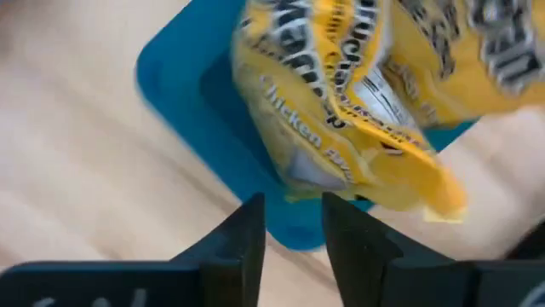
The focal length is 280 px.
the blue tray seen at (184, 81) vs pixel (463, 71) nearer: pixel (463, 71)
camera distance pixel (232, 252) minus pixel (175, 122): -13.3 centimeters
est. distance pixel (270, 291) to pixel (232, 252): 17.8 centimeters
